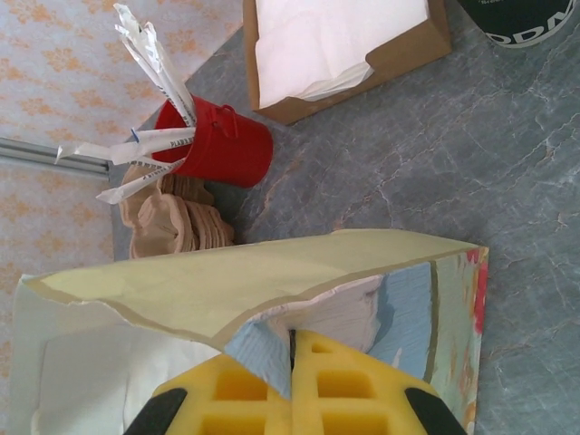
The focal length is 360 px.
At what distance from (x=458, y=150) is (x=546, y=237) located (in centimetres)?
9.7

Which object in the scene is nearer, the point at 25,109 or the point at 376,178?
the point at 376,178

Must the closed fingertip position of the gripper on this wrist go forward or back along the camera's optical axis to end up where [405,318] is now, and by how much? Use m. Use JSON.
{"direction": "forward", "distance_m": 0.050}

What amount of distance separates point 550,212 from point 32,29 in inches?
26.10

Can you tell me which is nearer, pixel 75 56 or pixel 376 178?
pixel 376 178

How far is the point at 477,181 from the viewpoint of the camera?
29.4 centimetres

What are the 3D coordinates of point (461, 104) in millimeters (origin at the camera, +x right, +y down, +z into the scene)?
(147, -96, 308)

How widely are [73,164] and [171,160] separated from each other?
518 millimetres

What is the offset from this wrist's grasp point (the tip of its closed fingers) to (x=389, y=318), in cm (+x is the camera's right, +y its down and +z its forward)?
(3.5, 0.3, 3.7)

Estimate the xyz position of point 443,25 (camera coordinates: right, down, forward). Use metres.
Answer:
(0.131, -0.164, 0.306)

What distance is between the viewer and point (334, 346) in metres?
0.08

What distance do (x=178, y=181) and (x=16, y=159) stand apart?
505 mm

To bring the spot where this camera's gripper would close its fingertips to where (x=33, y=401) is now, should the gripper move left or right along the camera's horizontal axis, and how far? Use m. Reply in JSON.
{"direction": "left", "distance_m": 0.105}

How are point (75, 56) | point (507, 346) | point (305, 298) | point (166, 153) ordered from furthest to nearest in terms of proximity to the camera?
point (75, 56) > point (166, 153) > point (507, 346) > point (305, 298)

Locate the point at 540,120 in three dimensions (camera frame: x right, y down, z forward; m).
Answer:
(0.189, -0.072, 0.269)

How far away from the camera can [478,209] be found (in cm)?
29.1

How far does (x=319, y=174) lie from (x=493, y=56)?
0.643 feet

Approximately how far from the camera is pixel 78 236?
773mm

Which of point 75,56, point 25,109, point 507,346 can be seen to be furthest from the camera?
point 25,109

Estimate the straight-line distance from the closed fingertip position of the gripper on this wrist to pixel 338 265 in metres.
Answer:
0.04

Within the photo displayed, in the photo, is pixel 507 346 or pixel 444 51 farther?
pixel 444 51

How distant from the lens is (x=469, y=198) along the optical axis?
296 mm

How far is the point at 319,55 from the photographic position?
363 mm

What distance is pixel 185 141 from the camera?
357mm

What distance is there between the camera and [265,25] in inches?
16.77

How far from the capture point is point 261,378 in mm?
69

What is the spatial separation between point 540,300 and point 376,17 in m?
0.27
